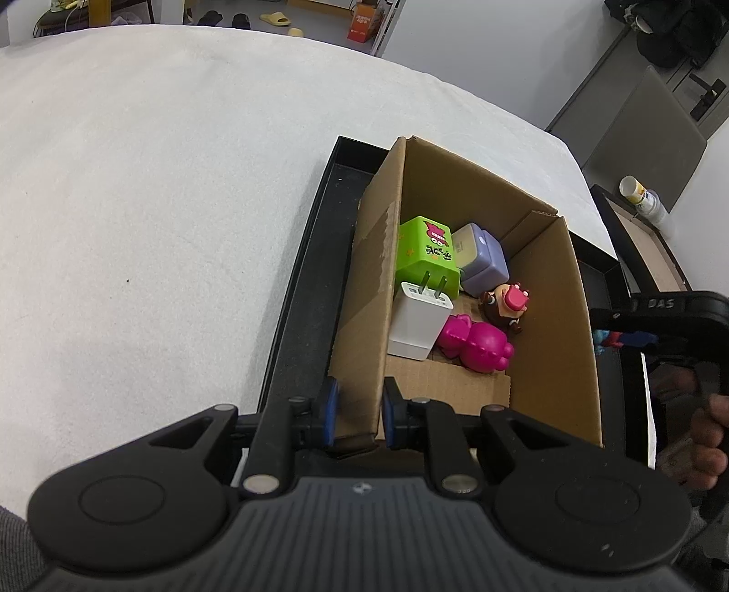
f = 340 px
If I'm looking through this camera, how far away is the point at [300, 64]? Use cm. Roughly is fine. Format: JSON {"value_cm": 41}
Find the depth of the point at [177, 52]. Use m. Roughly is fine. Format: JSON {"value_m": 0.36}
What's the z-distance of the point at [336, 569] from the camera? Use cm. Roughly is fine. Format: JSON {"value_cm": 4}
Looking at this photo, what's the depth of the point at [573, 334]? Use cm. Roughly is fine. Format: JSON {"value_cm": 19}
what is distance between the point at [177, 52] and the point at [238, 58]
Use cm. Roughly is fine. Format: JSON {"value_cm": 11}
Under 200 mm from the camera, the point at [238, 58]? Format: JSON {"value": false}
